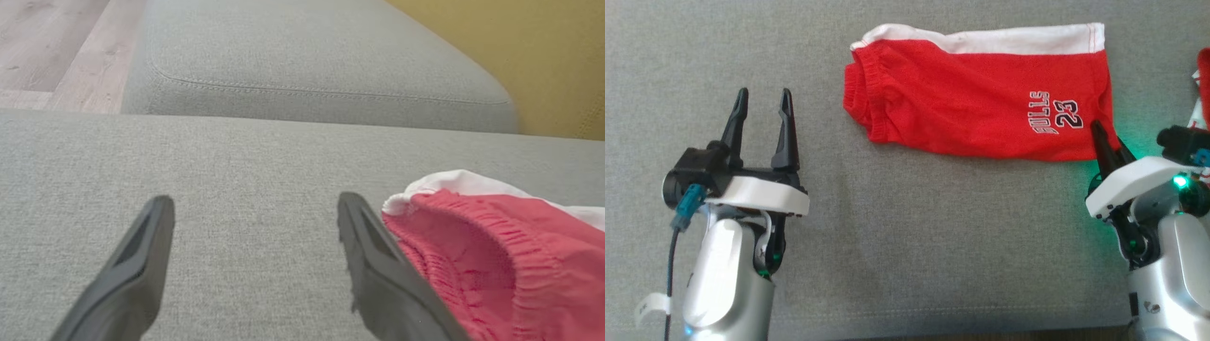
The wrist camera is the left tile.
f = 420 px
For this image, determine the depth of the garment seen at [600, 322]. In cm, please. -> 15.6
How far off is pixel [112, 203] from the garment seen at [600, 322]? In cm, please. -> 22.5
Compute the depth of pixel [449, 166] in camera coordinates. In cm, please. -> 33.1
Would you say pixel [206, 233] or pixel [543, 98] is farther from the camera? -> pixel [543, 98]
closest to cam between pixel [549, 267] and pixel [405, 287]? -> pixel [405, 287]
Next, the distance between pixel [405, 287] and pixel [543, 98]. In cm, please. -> 68.3
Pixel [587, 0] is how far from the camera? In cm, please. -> 59.6
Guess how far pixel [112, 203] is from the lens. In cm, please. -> 22.2
